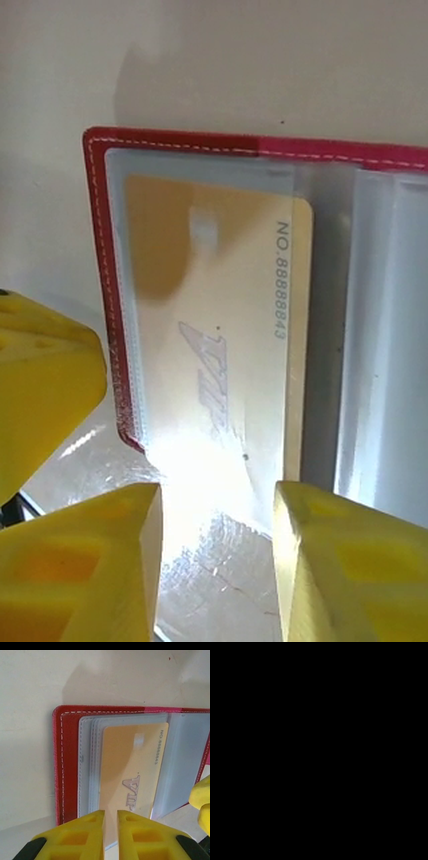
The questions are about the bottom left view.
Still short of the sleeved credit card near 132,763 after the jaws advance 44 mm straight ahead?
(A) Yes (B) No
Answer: B
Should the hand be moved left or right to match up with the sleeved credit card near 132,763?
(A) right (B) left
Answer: A
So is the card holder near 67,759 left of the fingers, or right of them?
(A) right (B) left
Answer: B
